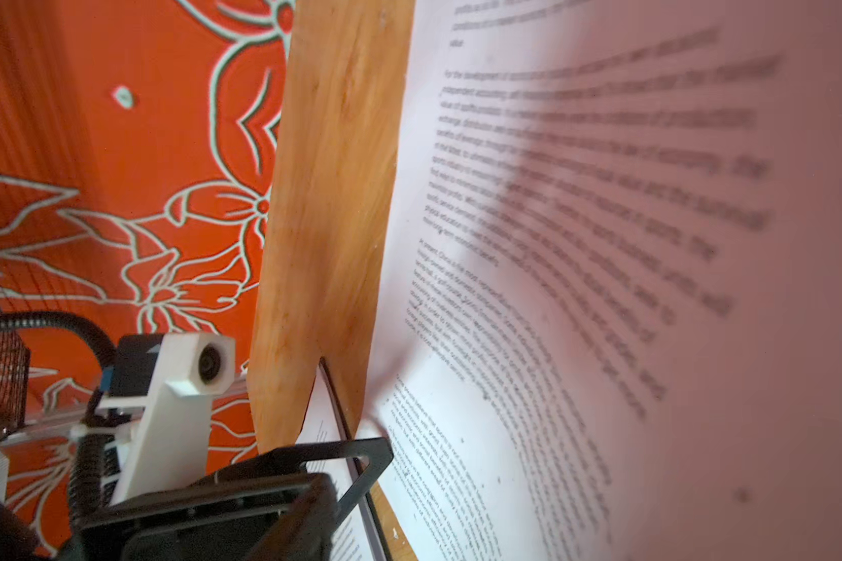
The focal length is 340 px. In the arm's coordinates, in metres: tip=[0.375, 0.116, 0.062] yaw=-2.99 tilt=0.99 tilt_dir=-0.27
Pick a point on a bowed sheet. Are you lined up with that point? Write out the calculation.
Bowed sheet: at (610, 316)
Going straight down, the gripper lands at: (553, 437)
Error right in the image ≈ 0.019 m
Error up in the image ≈ 0.043 m
Image right, in the arm's axes = (cos(yaw), sin(yaw)) = (cos(-2.99), sin(-2.99)) = (-0.989, -0.151)
Image up, in the arm's axes = (-sin(yaw), cos(yaw)) = (0.151, -0.989)
Move = error right × image right + error up × image up = 0.019 × (-0.989, -0.151) + 0.043 × (0.151, -0.989) = (-0.012, -0.045) m
Target = tip + move = (0.375, 0.116) + (-0.012, -0.045) = (0.363, 0.071) m
Length of the move = √((-0.012)² + (-0.045)²) = 0.047 m
Lined up (within 0.02 m)? 0.047 ≥ 0.02, so no
